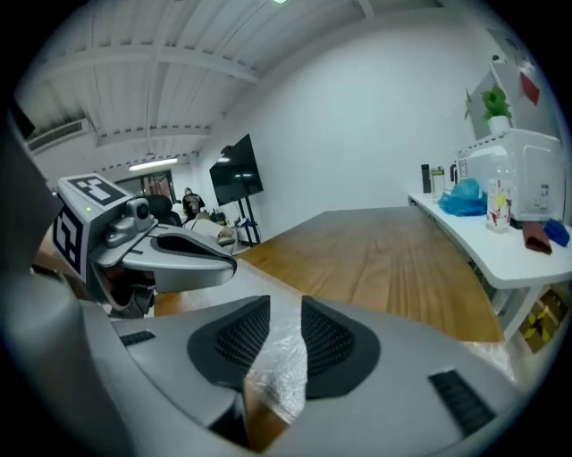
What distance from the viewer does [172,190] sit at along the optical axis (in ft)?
10.202

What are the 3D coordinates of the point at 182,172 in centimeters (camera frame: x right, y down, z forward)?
(-299.8, -159.5, 321.2)

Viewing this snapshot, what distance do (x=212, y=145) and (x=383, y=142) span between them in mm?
3154

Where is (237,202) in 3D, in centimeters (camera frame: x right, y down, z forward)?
(-91.1, -47.4, 243.2)

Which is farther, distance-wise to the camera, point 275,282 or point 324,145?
point 324,145

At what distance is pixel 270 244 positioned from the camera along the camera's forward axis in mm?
487

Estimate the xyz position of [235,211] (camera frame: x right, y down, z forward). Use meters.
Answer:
(-1.028, -0.315, 2.653)

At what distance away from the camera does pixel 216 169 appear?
1858 millimetres

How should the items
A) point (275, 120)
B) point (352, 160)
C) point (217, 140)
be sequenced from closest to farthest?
point (352, 160)
point (275, 120)
point (217, 140)

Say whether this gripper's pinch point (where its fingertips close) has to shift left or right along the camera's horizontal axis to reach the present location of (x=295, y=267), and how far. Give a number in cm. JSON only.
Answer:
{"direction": "right", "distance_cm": 2.9}

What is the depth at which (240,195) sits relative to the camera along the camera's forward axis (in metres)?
1.685

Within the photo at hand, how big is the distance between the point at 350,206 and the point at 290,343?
129.0cm

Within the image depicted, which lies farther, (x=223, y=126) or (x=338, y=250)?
(x=223, y=126)

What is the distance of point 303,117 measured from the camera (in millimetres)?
1189

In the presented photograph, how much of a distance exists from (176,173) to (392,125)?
15.374 feet

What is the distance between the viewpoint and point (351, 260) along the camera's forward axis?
0.886 ft

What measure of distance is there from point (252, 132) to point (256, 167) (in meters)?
0.810

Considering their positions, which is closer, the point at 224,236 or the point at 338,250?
the point at 338,250

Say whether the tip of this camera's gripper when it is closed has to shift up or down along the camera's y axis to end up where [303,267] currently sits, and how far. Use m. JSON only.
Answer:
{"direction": "down", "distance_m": 0.036}

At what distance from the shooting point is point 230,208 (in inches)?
108.30

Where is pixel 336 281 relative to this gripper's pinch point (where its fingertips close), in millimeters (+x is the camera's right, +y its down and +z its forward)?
(95, 41, 111)

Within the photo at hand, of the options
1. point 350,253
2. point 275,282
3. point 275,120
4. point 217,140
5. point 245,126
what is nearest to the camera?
point 275,282

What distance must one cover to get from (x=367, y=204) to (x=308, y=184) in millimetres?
645

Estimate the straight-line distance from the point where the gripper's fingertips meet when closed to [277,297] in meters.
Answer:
0.124

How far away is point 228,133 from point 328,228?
259.6cm

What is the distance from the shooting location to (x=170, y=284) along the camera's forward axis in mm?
88

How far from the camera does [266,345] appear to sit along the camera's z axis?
0.129 metres
